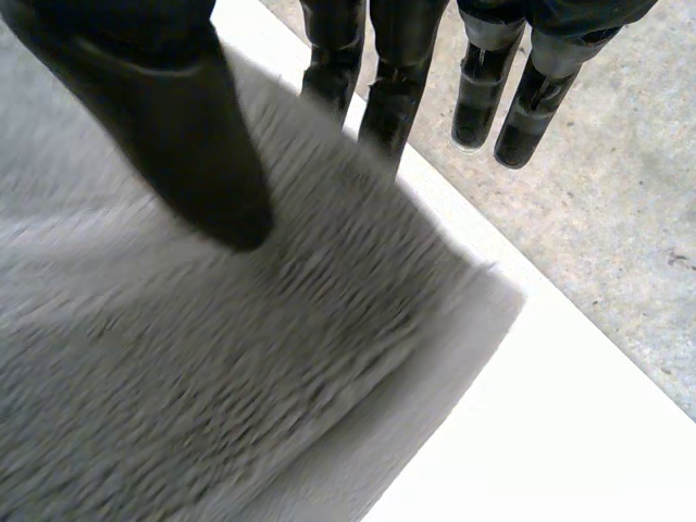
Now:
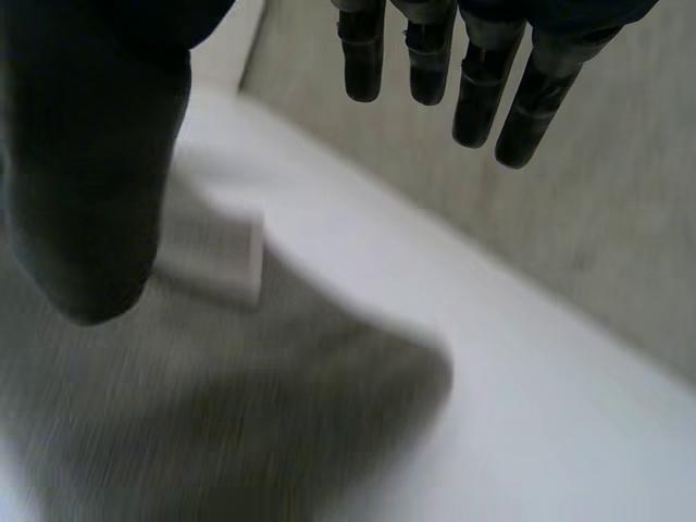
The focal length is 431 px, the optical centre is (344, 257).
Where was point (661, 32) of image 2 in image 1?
out of view
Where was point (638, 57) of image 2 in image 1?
out of view
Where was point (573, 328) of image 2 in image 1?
[480, 227]
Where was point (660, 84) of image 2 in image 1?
out of view
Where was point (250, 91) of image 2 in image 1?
out of view
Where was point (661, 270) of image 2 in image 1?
[594, 171]
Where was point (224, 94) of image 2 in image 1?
out of view
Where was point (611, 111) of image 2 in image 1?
out of view
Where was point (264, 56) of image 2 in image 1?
out of view
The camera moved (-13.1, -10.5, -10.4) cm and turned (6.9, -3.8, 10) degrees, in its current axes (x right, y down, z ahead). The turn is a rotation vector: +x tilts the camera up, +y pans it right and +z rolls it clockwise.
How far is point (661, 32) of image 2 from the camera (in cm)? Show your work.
In image 1: out of view, so can't triangulate
Depth by eye ≈ 53.5 cm
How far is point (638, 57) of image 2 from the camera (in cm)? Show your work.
In image 1: out of view, so can't triangulate
Depth by eye ≈ 55.1 cm
